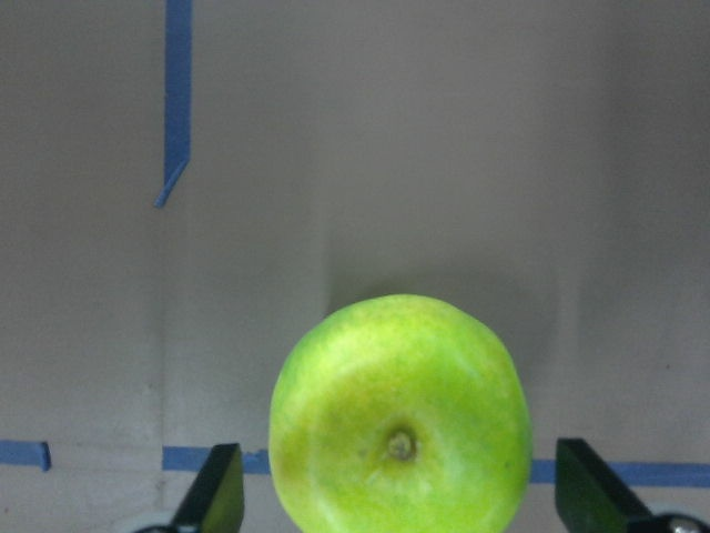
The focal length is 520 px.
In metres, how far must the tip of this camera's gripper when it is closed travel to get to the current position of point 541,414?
0.073

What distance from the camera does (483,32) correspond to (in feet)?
0.626

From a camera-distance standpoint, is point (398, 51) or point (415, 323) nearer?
point (415, 323)

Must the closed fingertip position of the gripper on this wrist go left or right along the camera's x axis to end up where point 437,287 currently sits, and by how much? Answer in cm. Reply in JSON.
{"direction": "right", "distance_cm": 1.9}

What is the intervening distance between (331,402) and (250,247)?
81mm

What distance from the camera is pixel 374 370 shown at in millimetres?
141

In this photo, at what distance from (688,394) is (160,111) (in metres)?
0.231

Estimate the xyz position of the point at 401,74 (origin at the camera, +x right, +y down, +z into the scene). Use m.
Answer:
(0.016, -0.071, 0.193)

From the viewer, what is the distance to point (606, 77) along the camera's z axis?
0.627 ft

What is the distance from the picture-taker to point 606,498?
0.114 meters

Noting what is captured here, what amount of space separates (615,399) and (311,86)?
0.168m

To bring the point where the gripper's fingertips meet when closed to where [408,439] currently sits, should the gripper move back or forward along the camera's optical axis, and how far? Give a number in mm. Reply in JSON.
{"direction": "back", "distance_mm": 22}

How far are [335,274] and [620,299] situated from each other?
4.32 inches

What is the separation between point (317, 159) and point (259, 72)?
0.039 meters

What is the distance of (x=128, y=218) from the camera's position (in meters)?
0.199

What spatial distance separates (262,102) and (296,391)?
110 millimetres

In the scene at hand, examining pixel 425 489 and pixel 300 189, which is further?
pixel 300 189

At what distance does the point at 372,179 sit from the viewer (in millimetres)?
196

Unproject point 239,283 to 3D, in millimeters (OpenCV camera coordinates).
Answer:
(-46, 7, 200)

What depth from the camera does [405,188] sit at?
196mm

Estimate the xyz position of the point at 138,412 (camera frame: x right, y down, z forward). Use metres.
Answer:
(-0.087, 0.058, 0.205)

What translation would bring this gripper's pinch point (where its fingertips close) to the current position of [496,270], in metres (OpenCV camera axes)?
(0.041, -0.056, 0.037)

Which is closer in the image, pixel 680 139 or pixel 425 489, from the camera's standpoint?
pixel 425 489

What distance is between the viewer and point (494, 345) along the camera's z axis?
16.5cm

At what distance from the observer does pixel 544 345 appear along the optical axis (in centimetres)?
19.9
